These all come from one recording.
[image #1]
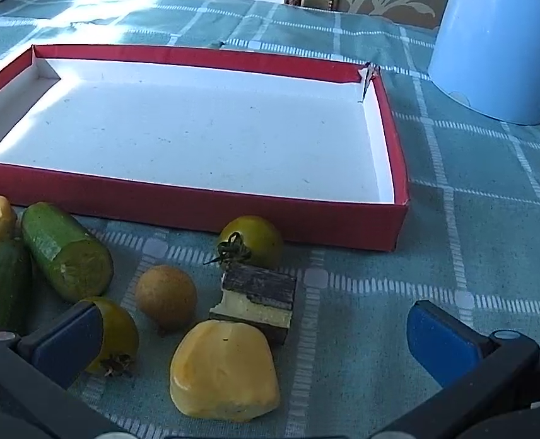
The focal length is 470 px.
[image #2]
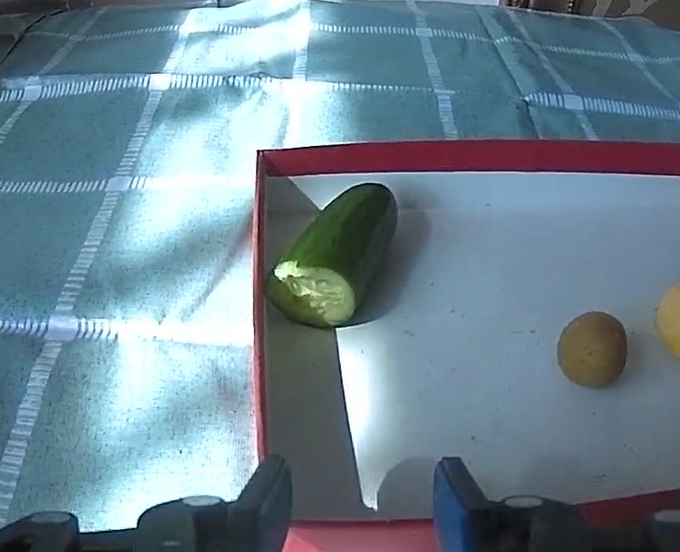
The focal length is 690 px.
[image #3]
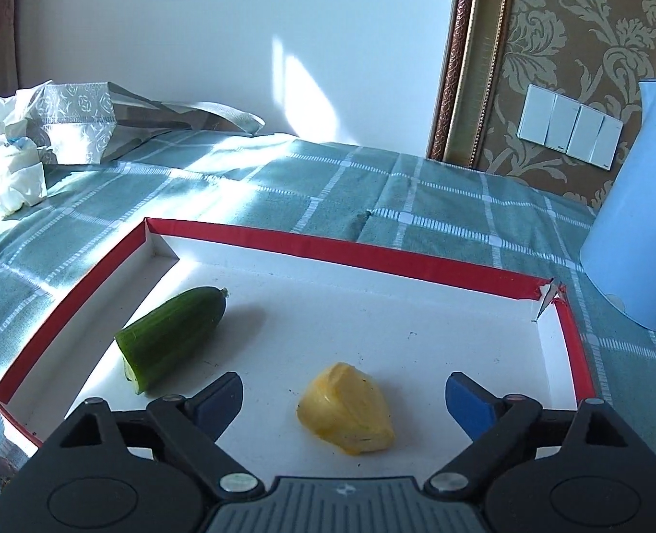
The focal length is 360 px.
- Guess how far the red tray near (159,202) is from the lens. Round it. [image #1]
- 25 centimeters
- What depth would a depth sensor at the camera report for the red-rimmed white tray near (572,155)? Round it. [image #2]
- 33 centimeters
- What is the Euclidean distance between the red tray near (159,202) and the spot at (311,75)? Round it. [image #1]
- 21 centimeters
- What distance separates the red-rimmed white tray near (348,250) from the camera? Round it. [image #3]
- 24 centimeters
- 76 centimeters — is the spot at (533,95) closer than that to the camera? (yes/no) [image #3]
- Yes
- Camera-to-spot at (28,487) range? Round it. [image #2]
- 21 centimeters
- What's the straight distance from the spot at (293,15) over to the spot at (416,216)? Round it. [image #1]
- 41 centimeters
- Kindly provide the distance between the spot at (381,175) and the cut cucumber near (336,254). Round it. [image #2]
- 8 centimeters
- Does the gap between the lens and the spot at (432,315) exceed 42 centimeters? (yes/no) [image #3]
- No
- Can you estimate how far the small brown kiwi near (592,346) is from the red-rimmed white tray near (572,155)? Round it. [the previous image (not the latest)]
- 13 centimeters
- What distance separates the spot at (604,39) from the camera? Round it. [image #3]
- 33 centimeters
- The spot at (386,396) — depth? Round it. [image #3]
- 19 centimeters
